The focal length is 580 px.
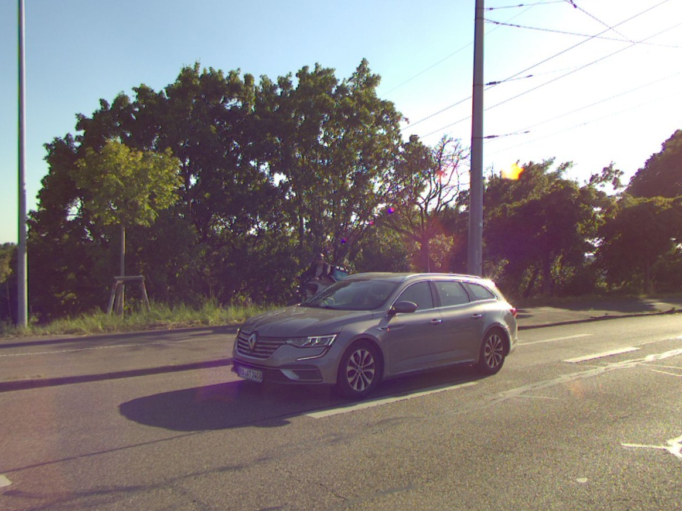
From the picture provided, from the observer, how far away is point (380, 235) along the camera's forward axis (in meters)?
25.0

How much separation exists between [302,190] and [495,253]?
1081cm

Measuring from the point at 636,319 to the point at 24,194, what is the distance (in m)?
17.4

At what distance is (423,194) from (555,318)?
641 centimetres

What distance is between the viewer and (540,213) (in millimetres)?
24425

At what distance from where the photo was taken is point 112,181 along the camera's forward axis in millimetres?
11194

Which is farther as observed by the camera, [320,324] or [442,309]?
[442,309]

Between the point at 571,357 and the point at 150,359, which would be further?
the point at 571,357

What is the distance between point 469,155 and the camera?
17.5 metres

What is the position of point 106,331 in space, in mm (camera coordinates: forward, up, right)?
(10574, -1374, -4409)

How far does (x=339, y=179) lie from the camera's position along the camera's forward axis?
21.3 m

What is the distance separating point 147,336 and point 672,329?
13.1 m

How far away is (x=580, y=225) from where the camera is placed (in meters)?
23.8

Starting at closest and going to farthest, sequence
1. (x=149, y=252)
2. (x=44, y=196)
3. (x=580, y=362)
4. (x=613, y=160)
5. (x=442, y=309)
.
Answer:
(x=442, y=309) < (x=580, y=362) < (x=149, y=252) < (x=44, y=196) < (x=613, y=160)

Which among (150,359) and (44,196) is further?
(44,196)

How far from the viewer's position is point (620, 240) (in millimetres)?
31236

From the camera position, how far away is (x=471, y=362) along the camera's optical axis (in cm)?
861

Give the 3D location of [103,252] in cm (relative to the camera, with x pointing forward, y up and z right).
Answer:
(1483, 8, -625)

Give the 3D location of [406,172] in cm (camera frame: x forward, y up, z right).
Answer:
(2055, 278, 225)

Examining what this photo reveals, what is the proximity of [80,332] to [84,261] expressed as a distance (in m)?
7.96

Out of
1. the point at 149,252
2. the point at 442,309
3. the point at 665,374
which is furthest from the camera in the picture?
the point at 149,252

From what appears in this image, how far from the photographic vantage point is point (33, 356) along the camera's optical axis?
8.08 meters

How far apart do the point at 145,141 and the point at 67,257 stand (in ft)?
14.6
